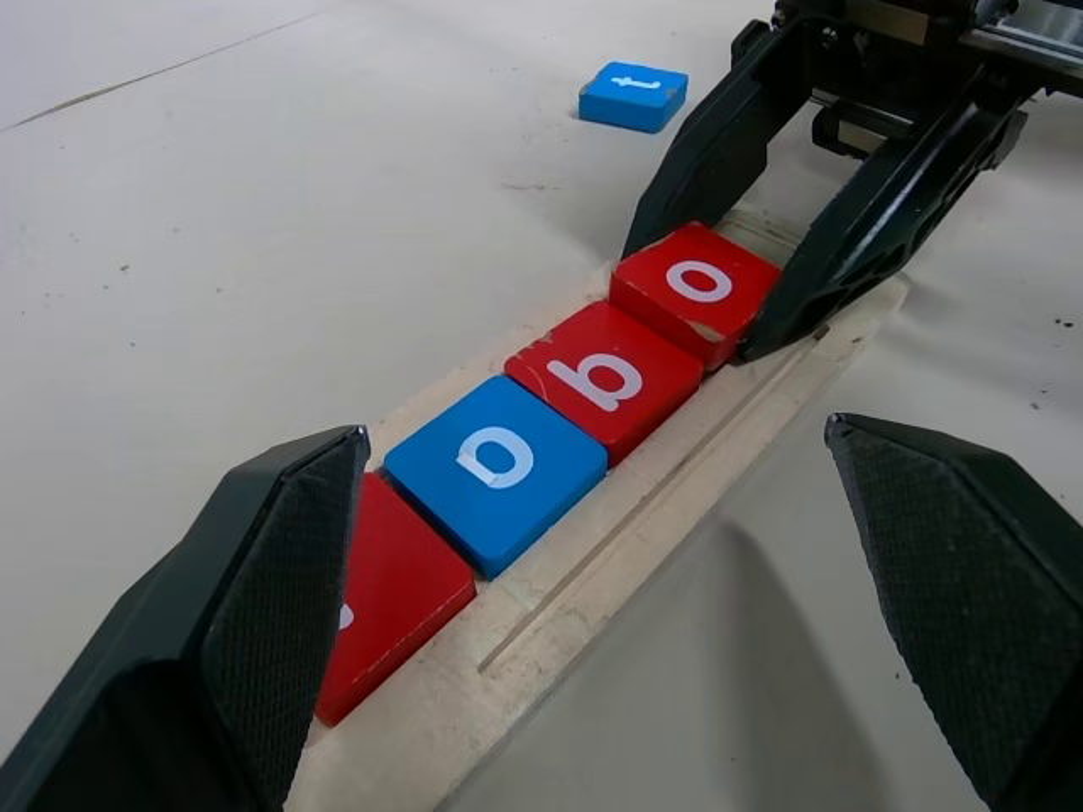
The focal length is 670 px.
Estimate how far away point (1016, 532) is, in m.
0.066
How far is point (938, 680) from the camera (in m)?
0.077
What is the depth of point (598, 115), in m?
0.229
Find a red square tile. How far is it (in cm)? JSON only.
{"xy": [698, 288], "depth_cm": 14.6}
